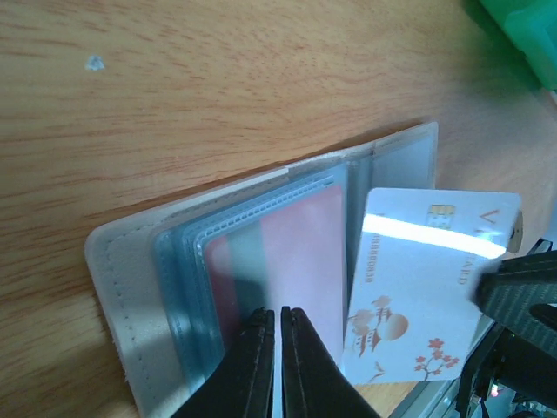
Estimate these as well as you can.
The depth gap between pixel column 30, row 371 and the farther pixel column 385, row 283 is 5.7 cm.
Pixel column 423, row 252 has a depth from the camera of 12.1 cm.
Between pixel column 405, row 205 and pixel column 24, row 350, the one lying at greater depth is pixel column 405, row 205.
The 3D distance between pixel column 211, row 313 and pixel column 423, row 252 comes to 7.8 cm.
